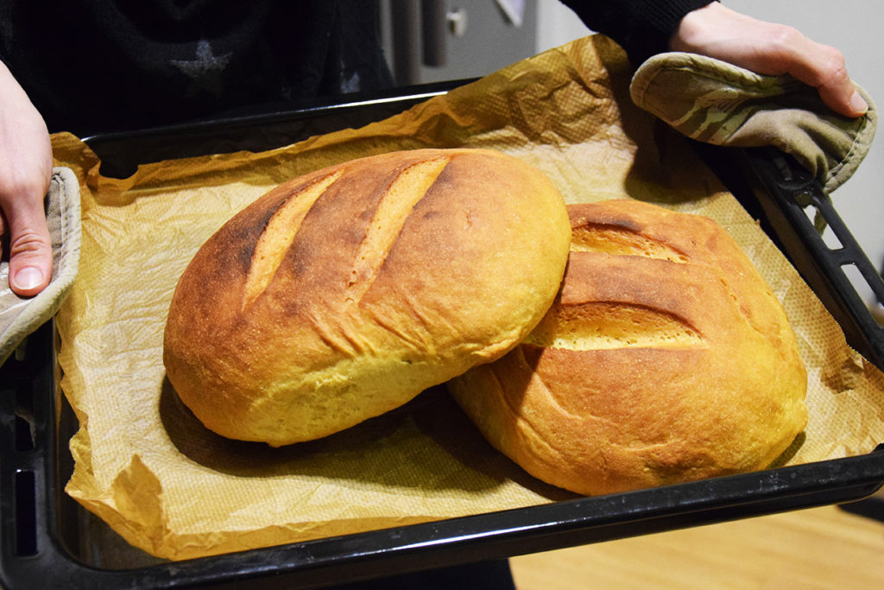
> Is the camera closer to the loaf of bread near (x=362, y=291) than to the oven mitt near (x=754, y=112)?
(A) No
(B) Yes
B
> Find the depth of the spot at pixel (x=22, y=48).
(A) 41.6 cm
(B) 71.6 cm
B
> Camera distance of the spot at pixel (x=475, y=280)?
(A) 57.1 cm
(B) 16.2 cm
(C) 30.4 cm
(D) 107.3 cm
A
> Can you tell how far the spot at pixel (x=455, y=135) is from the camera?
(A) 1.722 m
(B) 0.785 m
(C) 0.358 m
B
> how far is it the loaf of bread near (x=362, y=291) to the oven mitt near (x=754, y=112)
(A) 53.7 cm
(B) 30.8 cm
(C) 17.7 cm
B
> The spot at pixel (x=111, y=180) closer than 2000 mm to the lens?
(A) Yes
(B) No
A
